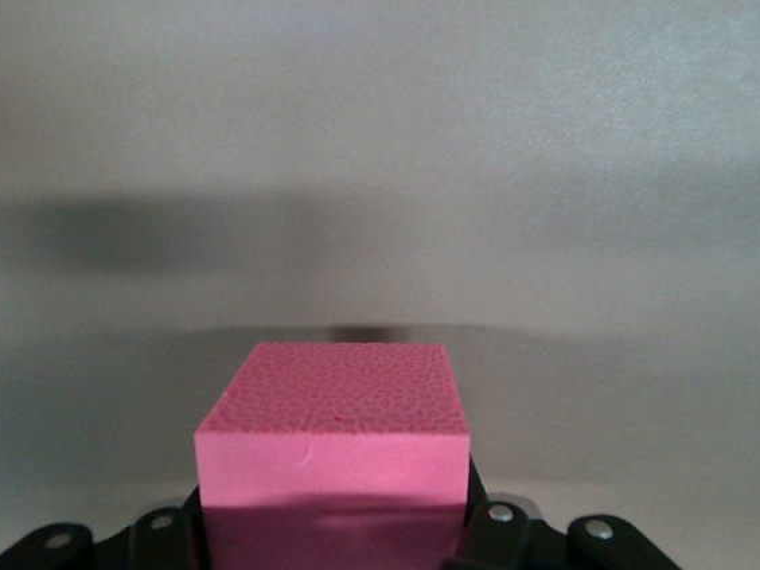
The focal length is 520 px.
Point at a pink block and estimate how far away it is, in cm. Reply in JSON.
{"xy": [334, 444], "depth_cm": 10.5}
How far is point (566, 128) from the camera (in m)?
0.18
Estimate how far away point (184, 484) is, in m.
0.22
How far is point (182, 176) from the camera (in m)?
0.19
